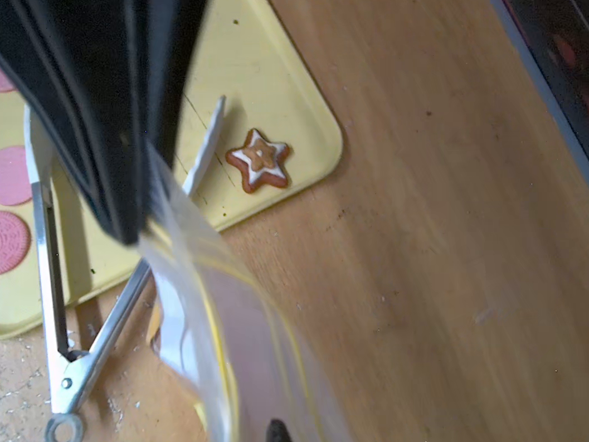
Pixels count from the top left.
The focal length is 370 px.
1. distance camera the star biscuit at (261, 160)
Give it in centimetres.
29.1
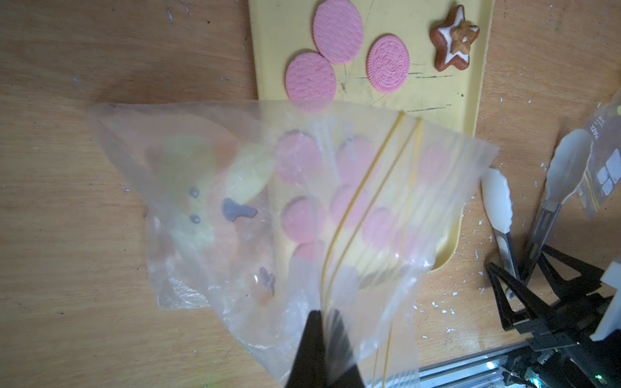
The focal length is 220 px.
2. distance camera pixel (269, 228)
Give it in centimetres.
19.7
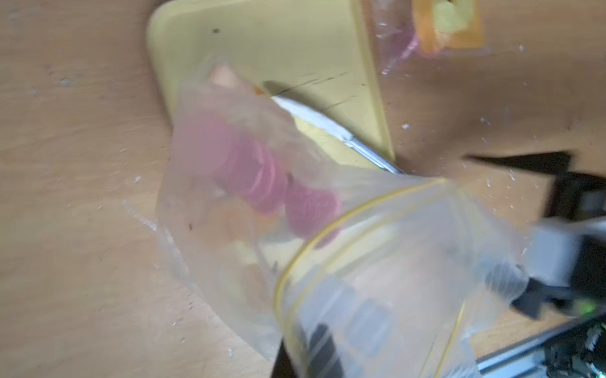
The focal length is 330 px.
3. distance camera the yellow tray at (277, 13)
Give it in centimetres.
33.1
